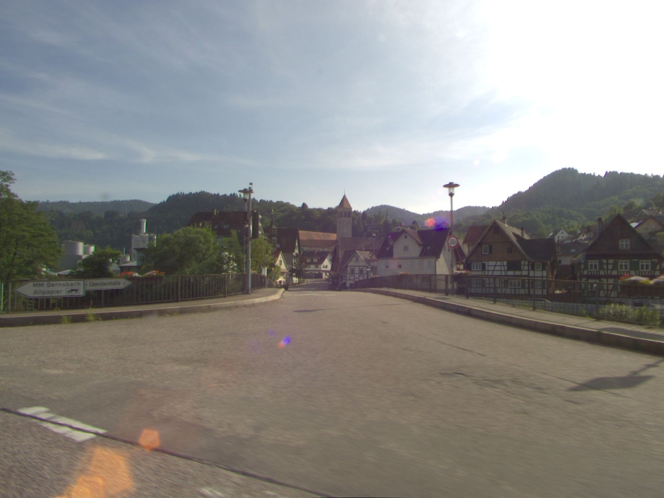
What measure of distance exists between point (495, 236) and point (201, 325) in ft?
190

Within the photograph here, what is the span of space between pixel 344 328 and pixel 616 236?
57240 mm

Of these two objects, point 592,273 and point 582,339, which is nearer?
point 582,339

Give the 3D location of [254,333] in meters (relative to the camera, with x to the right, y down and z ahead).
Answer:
(-1.70, 1.78, 9.07)

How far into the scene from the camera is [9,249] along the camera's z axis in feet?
207

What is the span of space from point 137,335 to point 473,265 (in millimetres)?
59808

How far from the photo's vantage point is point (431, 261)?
68713mm

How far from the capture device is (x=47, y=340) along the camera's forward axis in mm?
8813

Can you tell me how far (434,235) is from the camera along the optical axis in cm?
7211

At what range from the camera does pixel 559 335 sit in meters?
8.68

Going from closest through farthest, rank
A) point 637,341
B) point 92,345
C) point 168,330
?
point 637,341 < point 92,345 < point 168,330

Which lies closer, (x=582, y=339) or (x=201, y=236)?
(x=582, y=339)

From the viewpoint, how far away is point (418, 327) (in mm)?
9746

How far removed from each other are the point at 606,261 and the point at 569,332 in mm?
54596

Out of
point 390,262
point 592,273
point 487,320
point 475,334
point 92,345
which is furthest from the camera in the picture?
point 390,262

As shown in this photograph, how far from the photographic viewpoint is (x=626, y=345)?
287 inches

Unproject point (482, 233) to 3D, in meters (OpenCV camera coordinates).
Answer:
(24.41, -2.36, 64.93)

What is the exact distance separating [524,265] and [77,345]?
2360 inches

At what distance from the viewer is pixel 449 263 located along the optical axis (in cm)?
7214

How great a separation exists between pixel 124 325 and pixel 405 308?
8717mm

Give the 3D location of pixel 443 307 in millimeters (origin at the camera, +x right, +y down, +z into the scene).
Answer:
(4062, 2030, 14493)

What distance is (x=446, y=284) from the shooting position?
18177 millimetres

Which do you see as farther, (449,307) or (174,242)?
(174,242)
